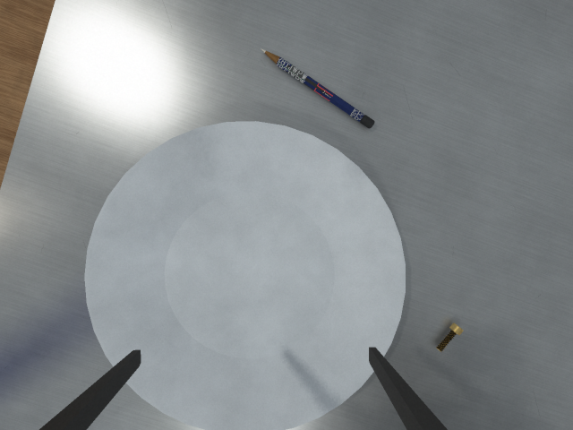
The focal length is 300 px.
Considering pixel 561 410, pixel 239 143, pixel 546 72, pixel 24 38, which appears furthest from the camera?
pixel 24 38

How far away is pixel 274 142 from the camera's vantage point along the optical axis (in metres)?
0.227

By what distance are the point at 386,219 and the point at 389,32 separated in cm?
15.1

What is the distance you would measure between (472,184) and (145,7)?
0.301 metres

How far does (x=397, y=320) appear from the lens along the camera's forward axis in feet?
0.773

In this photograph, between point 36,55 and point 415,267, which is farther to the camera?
point 36,55

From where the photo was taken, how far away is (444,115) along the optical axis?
0.814 feet

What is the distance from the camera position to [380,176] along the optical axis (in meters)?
0.250

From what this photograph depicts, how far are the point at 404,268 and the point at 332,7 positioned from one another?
21.4 cm

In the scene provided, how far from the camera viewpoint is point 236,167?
0.774 feet

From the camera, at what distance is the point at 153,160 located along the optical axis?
0.222m

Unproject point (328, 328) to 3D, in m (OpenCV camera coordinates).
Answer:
(0.035, 0.095, 0.252)

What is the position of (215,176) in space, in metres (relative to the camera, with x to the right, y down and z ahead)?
(-0.056, -0.031, 0.237)

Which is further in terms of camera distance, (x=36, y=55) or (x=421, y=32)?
(x=36, y=55)

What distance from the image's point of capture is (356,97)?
24.5 cm

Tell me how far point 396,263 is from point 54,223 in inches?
10.94

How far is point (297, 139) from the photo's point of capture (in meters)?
0.224
